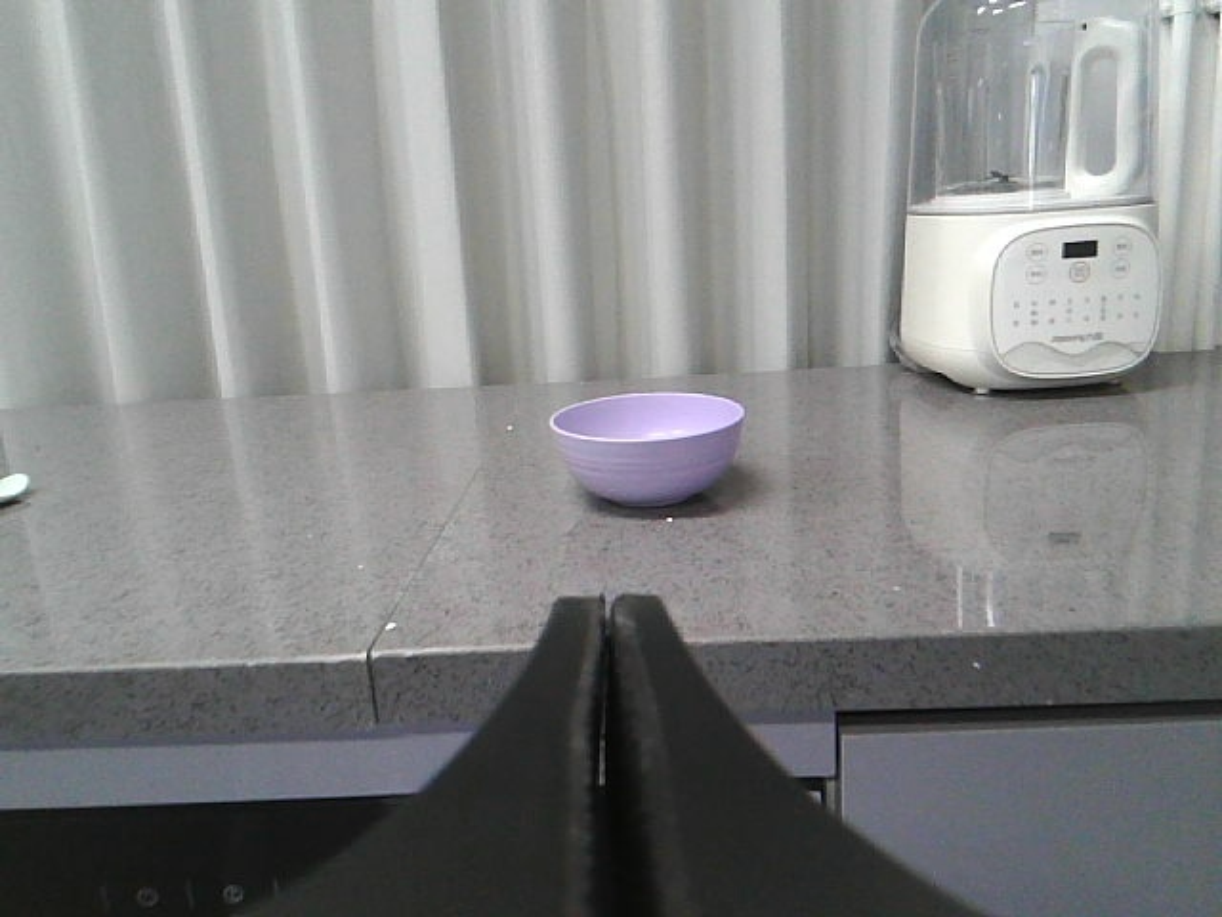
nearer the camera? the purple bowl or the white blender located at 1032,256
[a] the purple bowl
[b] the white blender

[a] the purple bowl

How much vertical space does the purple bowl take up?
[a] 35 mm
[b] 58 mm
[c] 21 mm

[b] 58 mm

